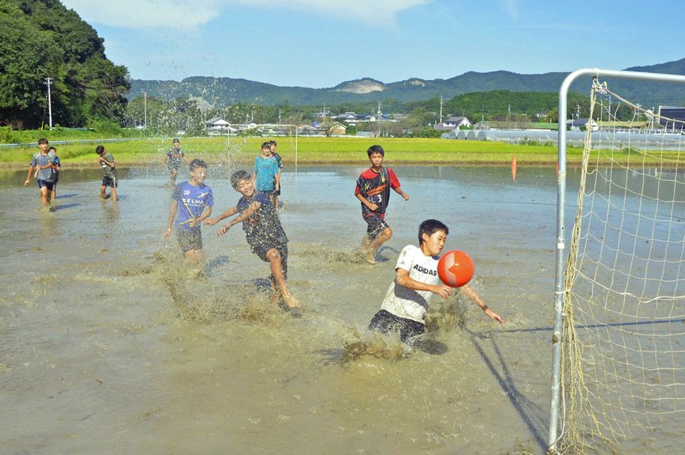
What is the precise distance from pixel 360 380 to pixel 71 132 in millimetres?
64112

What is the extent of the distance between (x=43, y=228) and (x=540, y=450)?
1225 cm

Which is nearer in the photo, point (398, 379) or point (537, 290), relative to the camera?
point (398, 379)

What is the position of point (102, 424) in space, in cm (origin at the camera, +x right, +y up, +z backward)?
(-183, -151, -489)

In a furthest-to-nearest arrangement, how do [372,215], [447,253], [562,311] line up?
[372,215], [447,253], [562,311]

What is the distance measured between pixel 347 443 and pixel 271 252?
10.6ft

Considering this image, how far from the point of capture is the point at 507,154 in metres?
43.4

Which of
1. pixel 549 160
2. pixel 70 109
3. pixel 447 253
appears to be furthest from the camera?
pixel 70 109

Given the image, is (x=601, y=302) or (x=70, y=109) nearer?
(x=601, y=302)

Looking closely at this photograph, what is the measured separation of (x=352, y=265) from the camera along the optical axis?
10445mm

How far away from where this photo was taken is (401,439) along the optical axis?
15.4 feet

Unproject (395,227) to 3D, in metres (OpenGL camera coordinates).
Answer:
(1.21, 0.01, -14.66)

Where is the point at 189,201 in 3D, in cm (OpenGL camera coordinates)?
(-213, 36, -889)

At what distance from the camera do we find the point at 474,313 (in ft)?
25.5

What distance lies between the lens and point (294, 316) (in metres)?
7.56

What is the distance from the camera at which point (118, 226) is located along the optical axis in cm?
1430

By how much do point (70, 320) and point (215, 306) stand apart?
64.7 inches

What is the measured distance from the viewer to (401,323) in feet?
19.2

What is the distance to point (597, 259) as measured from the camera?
11.2 metres

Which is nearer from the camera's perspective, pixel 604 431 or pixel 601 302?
pixel 604 431

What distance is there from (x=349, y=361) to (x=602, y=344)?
274 cm

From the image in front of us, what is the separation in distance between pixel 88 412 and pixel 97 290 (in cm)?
395

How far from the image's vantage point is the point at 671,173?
36500 mm
